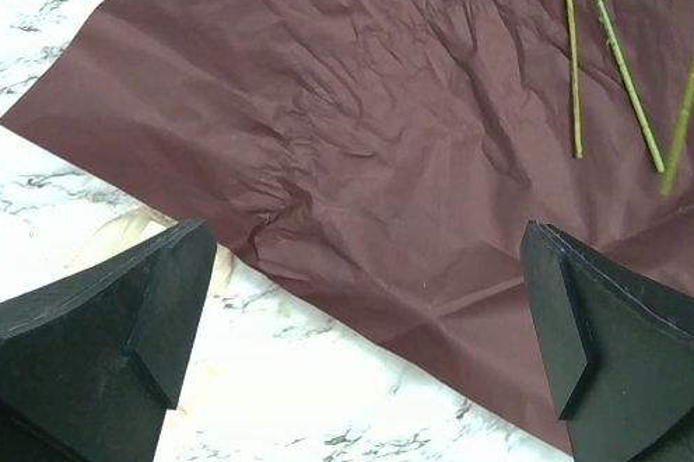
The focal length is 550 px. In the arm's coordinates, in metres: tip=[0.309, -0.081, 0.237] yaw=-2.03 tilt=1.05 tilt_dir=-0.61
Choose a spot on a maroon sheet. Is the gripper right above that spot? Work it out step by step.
Maroon sheet: pixel (328, 76)
Where the gripper would land: (295, 245)
Offset right in the image ~ 0.020 m
Offset up in the image ~ 0.114 m
Image right, in the arm's axes = (cos(yaw), sin(yaw)) = (cos(-2.03), sin(-2.03)) = (-0.443, -0.896)
Image up, in the arm's axes = (-sin(yaw), cos(yaw)) = (0.896, -0.443)
Move = offset right * image right + offset up * image up = 0.020 * (-0.443, -0.896) + 0.114 * (0.896, -0.443) = (0.093, -0.068) m
New position = tip + move = (0.309, -0.081) + (0.093, -0.068) = (0.402, -0.149) m
Length of the move = sqrt(0.093**2 + (-0.068)**2) = 0.115 m
Lined up (within 0.02 m)? 0.115 >= 0.02, so no
